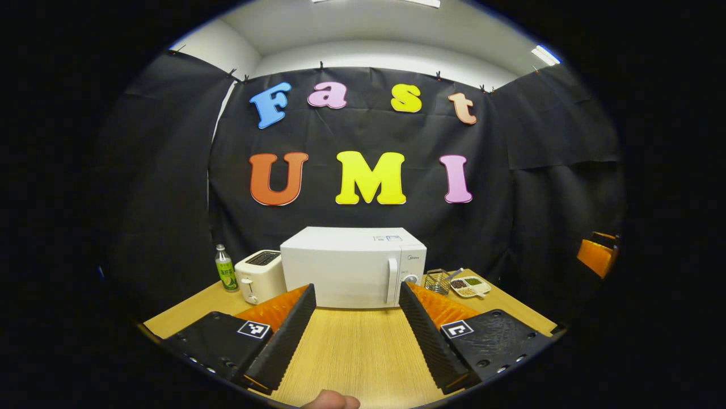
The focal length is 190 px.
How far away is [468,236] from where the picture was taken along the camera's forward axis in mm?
905

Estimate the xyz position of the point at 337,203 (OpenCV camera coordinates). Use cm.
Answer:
(-11.3, -1.9, 85.8)

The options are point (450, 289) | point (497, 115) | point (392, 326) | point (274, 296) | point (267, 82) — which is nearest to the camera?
point (392, 326)

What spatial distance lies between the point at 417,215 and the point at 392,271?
507mm

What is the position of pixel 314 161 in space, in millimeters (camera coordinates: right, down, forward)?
(-230, -254, 842)

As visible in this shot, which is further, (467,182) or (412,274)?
(467,182)

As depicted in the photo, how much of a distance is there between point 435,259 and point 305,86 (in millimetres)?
1372

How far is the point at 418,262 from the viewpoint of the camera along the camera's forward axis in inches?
18.27

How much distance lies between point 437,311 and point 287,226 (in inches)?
32.78

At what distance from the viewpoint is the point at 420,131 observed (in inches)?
34.98

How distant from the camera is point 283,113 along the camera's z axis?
2.685 feet

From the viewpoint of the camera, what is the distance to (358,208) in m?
0.871

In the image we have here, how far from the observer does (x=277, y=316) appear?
0.270ft

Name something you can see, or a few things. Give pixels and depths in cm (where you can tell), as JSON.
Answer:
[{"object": "green label", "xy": [227, 268], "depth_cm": 44.3}, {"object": "pale wooden table", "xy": [363, 352]}]

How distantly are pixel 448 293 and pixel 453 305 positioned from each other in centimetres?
58.6

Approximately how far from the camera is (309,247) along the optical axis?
44.7 centimetres

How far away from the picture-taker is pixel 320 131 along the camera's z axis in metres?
0.847
